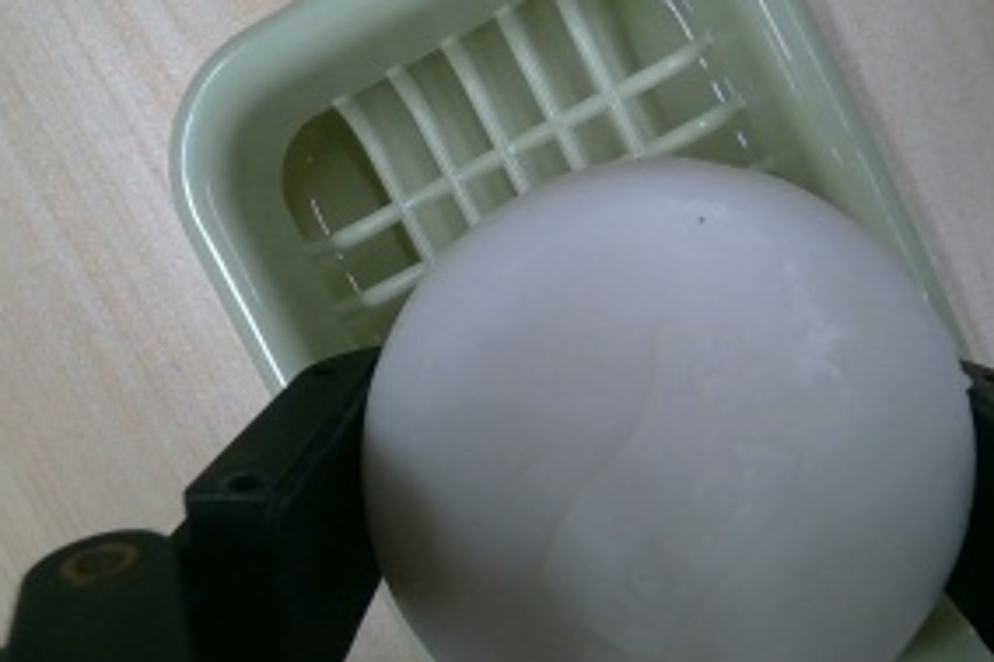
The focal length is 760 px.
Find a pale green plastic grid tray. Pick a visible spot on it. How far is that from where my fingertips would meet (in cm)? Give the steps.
Where the fingertips would meet: pixel (632, 383), depth ≈ 11.2 cm
Pale green plastic grid tray: pixel (540, 50), depth ≈ 10.5 cm
Forward = object depth − fingertip depth = 10.5 − 11.2 = -0.7 cm
Right of the fingertips ≈ -1.3 cm
Down from the fingertips ≈ -4.6 cm
Distance = √(forward² + right² + down²) = √((-0.7)² + (-1.3)² + (-4.6)²) = 4.8 cm
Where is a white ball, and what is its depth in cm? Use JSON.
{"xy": [670, 457], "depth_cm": 6.9}
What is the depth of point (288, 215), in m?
0.107
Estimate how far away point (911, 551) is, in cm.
7.4
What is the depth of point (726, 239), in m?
0.070
